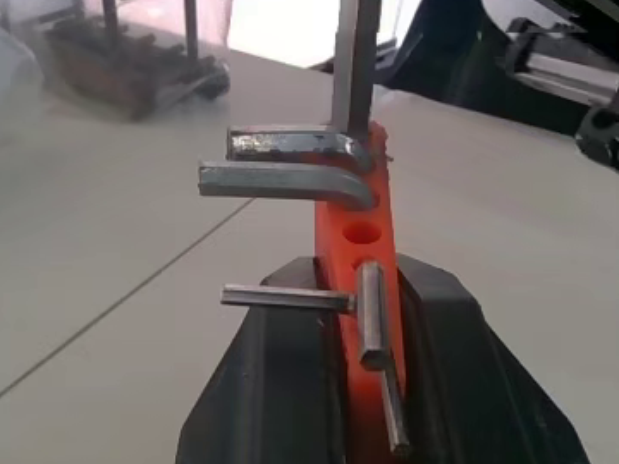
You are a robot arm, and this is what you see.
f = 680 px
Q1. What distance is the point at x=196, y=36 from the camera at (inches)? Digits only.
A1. 20.7

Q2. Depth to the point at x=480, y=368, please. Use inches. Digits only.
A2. 2.7

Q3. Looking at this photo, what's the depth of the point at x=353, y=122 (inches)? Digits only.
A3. 3.2

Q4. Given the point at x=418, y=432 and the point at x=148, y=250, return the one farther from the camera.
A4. point at x=148, y=250

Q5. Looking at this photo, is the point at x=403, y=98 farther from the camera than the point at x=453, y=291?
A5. yes

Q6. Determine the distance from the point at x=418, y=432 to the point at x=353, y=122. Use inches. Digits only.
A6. 1.4

